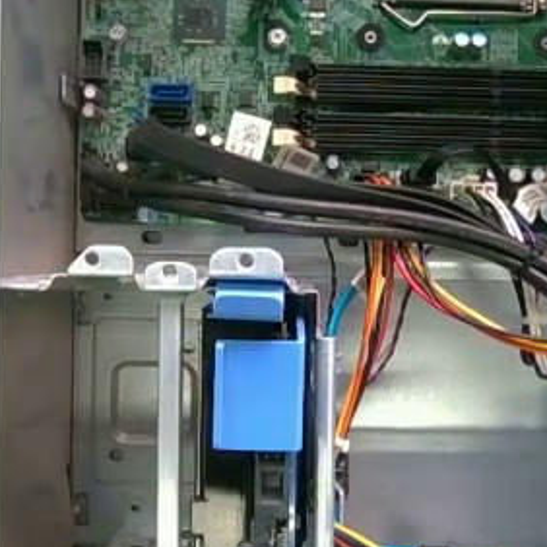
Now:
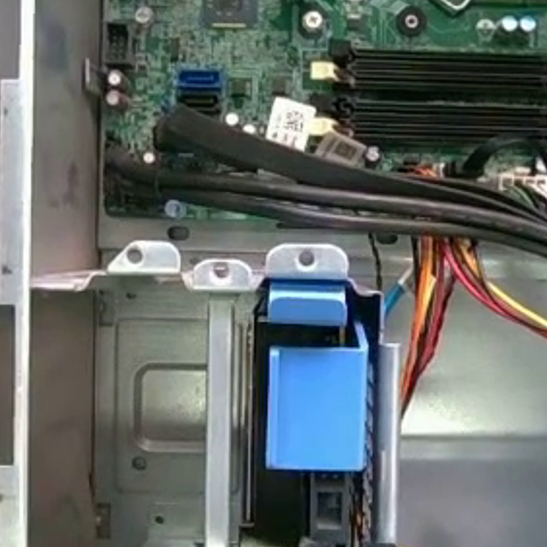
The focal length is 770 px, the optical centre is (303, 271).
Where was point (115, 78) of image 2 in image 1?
[90, 92]
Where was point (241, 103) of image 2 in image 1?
[210, 115]
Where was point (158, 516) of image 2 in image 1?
[133, 505]
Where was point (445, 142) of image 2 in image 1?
[402, 151]
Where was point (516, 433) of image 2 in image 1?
[474, 426]
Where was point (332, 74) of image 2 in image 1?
[294, 88]
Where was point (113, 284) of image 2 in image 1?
[82, 285]
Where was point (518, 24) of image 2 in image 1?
[471, 39]
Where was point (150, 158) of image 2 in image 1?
[123, 167]
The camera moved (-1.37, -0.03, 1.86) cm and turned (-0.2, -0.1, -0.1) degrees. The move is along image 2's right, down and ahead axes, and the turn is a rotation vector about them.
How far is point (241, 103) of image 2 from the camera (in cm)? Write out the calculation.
Same point in image 1: (210, 115)
Lens distortion: small
With the camera's turn undone = (210, 115) rotated by (0.2, 0.1, 0.1) degrees = (212, 112)
Disparity in x = 212 - 241 = -29 px
Pixels from centre = 212 - 303 = -91 px
Depth = (focal length × move right - pixels from centre × move ahead) / disparity = (770 × (-1.37) - (-91) × 1.86) / (-29) = (-1054.9 - (-169.26)) / (-29) = -885.64 / (-29) = 30.5 cm
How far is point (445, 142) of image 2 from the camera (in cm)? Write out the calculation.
Same point in image 1: (402, 151)
Lens distortion: small
With the camera's turn undone = (402, 151) rotated by (0.2, 0.1, 0.1) degrees = (404, 148)
Disparity in x = 404 - 445 = -41 px
Pixels from centre = 404 - 303 = 101 px
Depth = (focal length × move right - pixels from centre × move ahead) / disparity = (770 × (-1.37) - 101 × 1.86) / (-41) = (-1054.9 - 187.86) / (-41) = -1242.76 / (-41) = 30.3 cm
